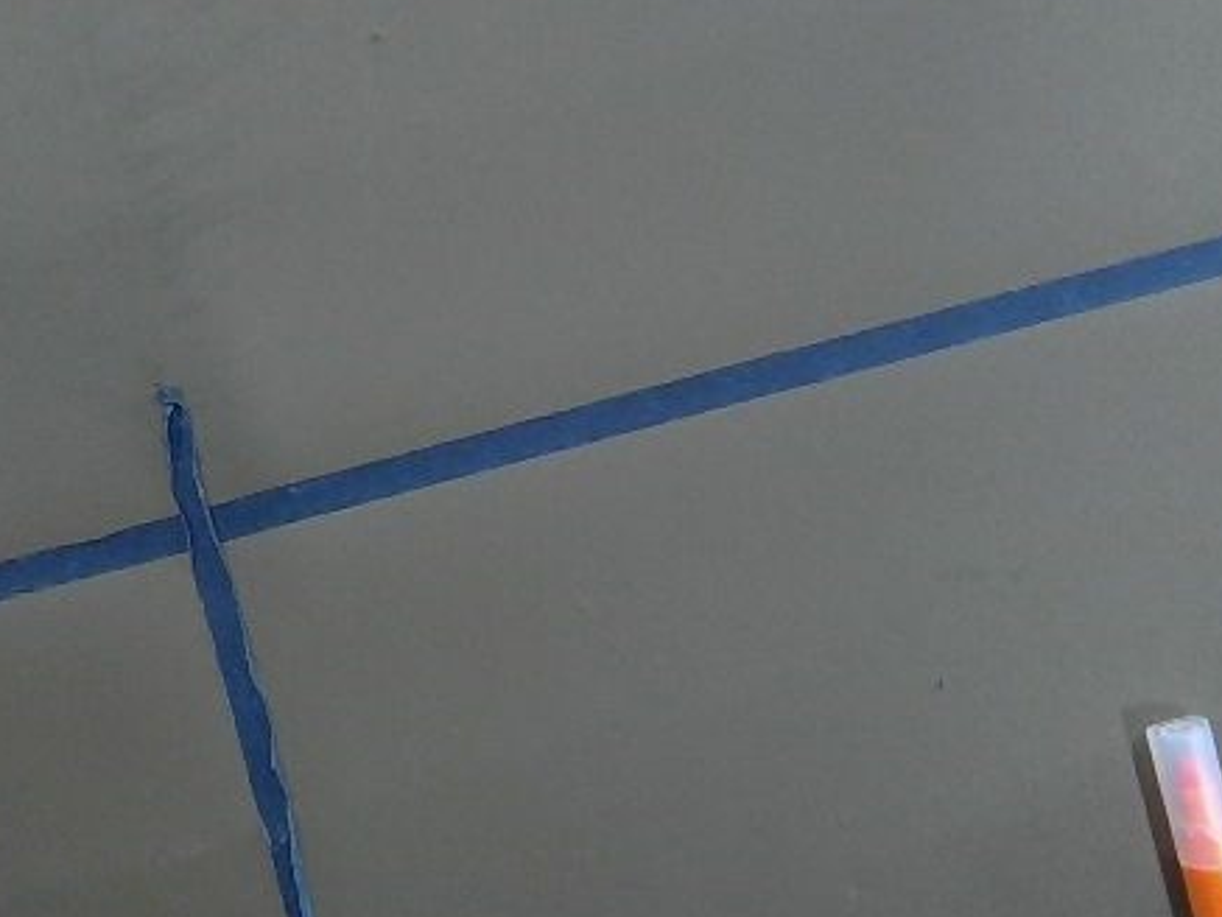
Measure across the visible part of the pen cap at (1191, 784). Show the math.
Actual span ≈ 4.0 cm
Edge pixels: (1175, 719), (1212, 868)
Span in the image = √((1212 - 1175)² + (868 - 719)²) = 154 px
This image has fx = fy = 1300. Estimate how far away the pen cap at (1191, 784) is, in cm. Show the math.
Distance from the camera = focal length · actual span / span in the image = 1300 · 4.0 / 154 = 33.8 cm
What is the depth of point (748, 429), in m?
0.338
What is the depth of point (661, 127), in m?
0.336
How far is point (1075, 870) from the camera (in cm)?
34.0
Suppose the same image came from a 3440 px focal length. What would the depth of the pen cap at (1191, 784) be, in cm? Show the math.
Distance from the camera = focal length · actual span / span in the image = 3440 · 4.0 / 154 = 89.4 cm
